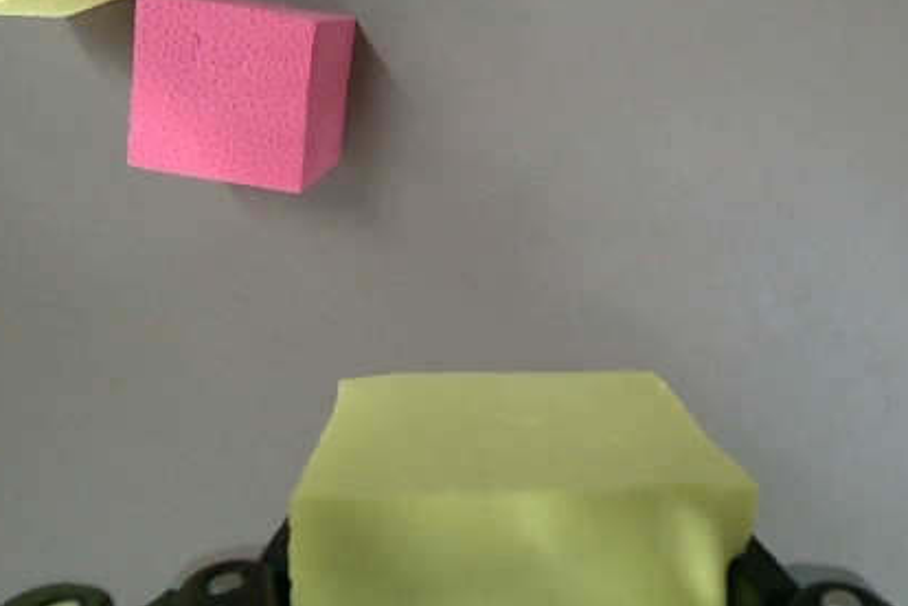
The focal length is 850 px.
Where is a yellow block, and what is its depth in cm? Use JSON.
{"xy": [514, 543], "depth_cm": 11.3}
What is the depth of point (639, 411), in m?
0.144
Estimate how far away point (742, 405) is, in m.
0.390
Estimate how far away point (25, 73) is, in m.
0.341
